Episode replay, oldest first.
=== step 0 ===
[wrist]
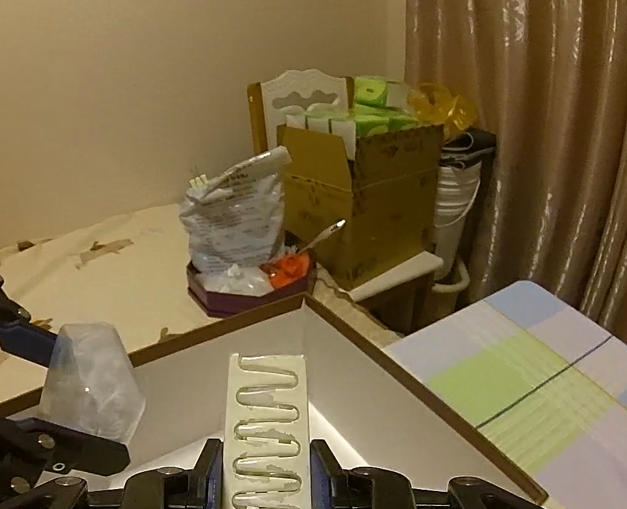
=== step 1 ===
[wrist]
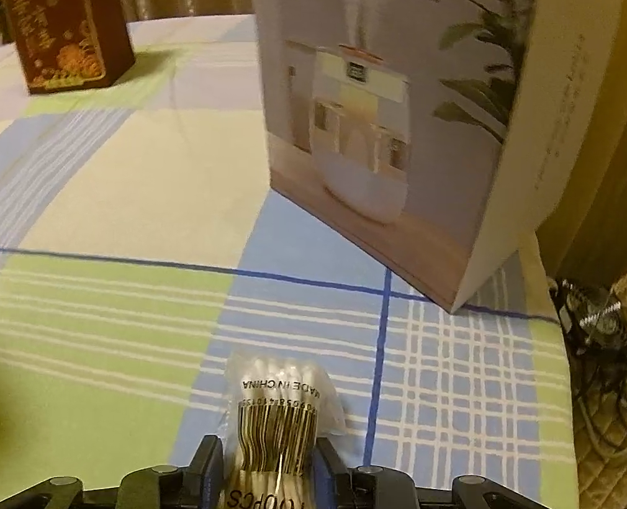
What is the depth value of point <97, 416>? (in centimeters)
17.0
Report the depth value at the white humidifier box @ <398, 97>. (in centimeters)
17.1
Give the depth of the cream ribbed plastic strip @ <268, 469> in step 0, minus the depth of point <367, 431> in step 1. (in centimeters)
-6.4
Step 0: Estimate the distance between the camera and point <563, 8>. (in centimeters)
111.9
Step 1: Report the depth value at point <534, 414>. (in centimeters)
17.6
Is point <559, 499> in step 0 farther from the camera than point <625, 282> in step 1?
no
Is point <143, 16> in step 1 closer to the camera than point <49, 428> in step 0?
no
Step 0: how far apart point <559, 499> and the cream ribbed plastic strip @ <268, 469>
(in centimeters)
33.4
